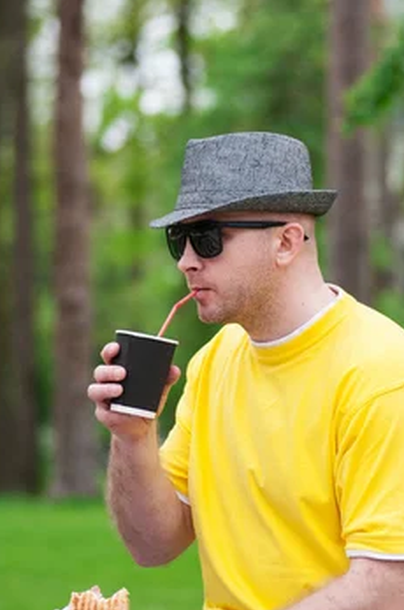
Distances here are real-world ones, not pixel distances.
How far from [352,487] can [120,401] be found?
0.58 m

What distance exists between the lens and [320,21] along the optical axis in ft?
89.1

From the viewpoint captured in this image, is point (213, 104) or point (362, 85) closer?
point (362, 85)

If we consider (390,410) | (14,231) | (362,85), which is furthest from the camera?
(14,231)

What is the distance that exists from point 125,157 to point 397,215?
718cm

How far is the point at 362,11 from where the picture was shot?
16.4 metres

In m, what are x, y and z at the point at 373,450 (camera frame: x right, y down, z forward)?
(0.36, 0.31, 3.45)

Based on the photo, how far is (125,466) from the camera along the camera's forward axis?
389cm

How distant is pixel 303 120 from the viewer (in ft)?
89.7

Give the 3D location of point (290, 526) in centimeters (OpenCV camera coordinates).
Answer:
(20, 49, 366)

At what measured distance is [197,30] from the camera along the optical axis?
110 feet

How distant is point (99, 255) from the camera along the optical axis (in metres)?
39.6

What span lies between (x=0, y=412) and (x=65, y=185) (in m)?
8.75

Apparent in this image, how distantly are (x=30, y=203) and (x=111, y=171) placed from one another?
478 inches

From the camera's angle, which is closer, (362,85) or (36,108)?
(362,85)

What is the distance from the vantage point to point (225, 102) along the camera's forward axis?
27263mm

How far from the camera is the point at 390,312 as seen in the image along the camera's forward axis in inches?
1215

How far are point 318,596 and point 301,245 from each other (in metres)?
0.83

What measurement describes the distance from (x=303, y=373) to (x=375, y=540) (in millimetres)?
483

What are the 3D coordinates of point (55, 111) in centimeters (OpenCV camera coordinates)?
(-187, -246, 2106)

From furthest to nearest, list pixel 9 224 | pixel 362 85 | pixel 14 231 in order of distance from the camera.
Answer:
pixel 9 224
pixel 14 231
pixel 362 85

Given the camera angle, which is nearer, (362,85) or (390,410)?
(390,410)

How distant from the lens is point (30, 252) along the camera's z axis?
86.0ft
